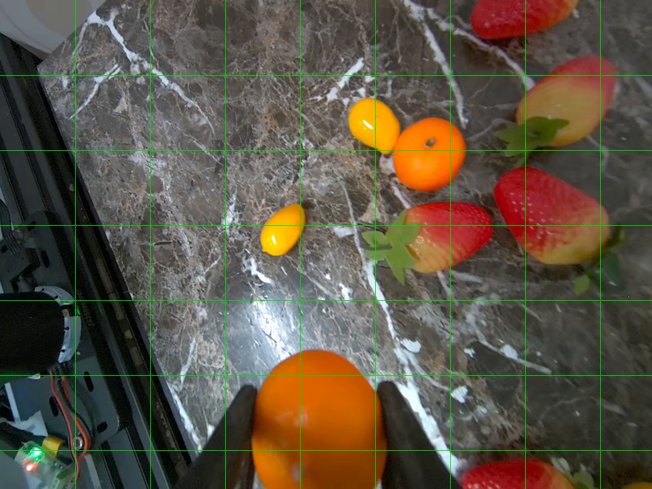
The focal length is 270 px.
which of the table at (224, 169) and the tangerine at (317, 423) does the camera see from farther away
The table
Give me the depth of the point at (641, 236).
Approximately 0.168 meters
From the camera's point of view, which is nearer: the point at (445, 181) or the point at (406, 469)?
The point at (406, 469)
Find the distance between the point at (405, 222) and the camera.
Approximately 0.168 meters
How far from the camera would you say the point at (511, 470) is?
Approximately 0.154 meters
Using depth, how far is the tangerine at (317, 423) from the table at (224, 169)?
Approximately 0.200 meters
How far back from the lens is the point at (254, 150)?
Approximately 0.220 meters
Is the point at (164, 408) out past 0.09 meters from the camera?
Yes
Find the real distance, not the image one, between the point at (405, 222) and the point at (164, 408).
Approximately 0.240 meters
